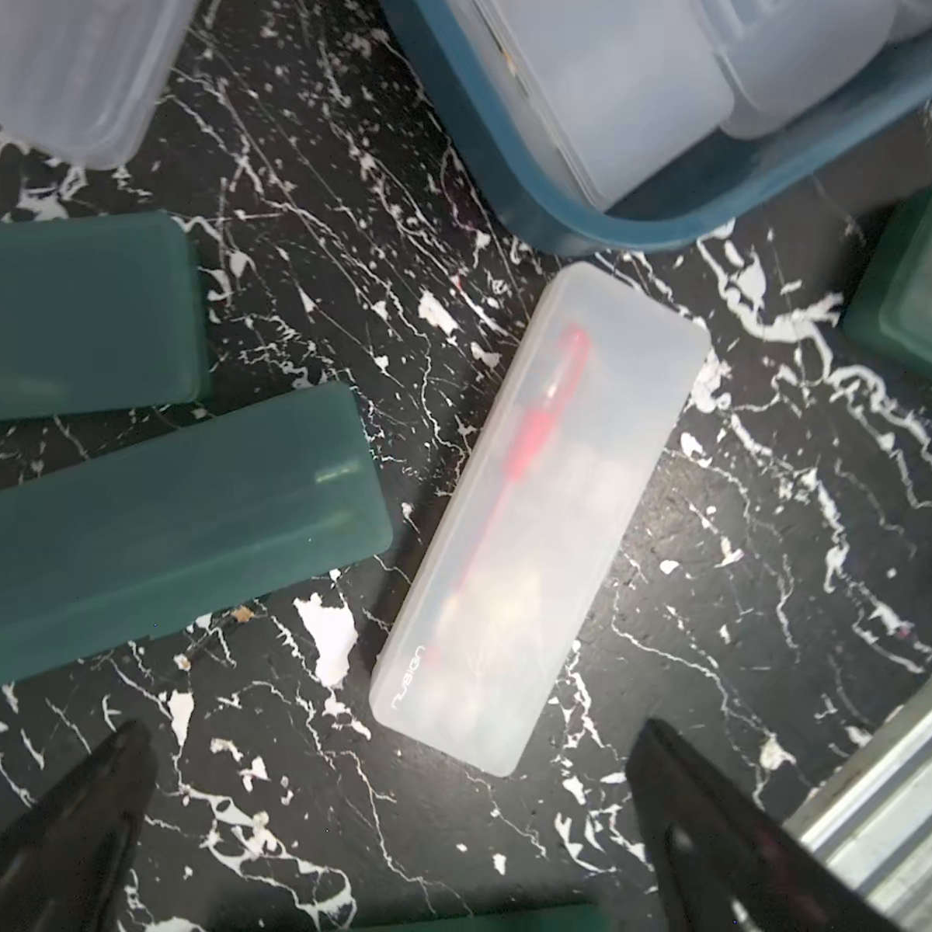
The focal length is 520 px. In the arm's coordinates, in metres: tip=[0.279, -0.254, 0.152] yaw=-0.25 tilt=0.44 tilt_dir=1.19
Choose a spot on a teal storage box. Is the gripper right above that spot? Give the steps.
Teal storage box: pixel (86, 561)
Going straight down, the gripper lands at: (379, 563)
Offset right in the picture ≈ -0.115 m
Offset up in the picture ≈ 0.009 m
Picture right, in the arm's axes = (cos(yaw), sin(yaw)) = (cos(-0.25), sin(-0.25)) = (0.969, -0.247)
Picture up, in the arm's axes = (-sin(yaw), cos(yaw)) = (0.247, 0.969)
Move = offset right × picture right + offset up × picture up = -0.115 × (0.969, -0.247) + 0.009 × (0.247, 0.969) = (-0.109, 0.037) m
Target = tip + move = (0.279, -0.254) + (-0.109, 0.037) = (0.170, -0.217) m
Length of the move = √((-0.109)² + 0.037²) = 0.115 m
Lined up (within 0.02 m)? 0.115 ≥ 0.02, so no
